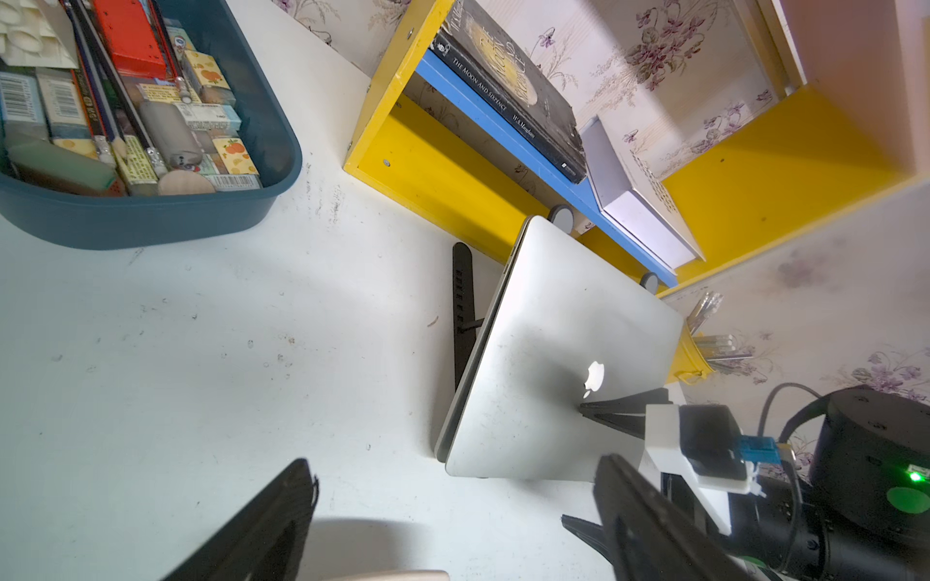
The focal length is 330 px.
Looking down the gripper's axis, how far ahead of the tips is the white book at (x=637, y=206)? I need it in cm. 35.3 cm
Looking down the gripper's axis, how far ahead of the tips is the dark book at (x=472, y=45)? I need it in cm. 31.7 cm
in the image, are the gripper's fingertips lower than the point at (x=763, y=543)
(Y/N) N
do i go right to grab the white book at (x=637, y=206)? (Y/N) Y
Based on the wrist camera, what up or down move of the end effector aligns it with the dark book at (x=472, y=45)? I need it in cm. up: 14.1 cm
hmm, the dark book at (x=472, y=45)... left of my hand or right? right
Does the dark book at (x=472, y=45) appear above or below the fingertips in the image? above
